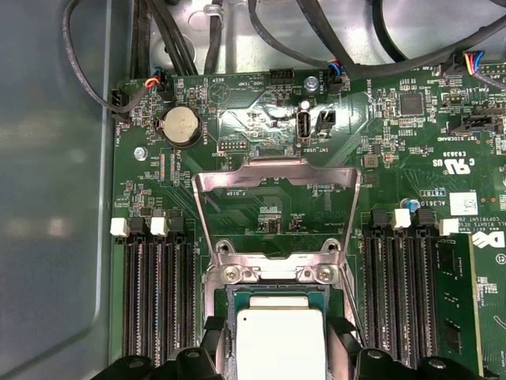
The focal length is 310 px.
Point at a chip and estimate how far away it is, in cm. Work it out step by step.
Position in the image: (412, 103)
Edges: (400, 104), (422, 104)
Size in the image = 422 - 400 = 22 px
Real size ≈ 1.1 cm
Distance from the camera = focal length * real size / size in the image = 310 * 1.1 / 22 = 15.5 cm
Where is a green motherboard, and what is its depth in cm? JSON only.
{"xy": [422, 134], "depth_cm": 16.2}
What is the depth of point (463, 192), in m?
0.16
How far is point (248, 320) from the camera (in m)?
0.15
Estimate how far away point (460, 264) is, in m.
0.13
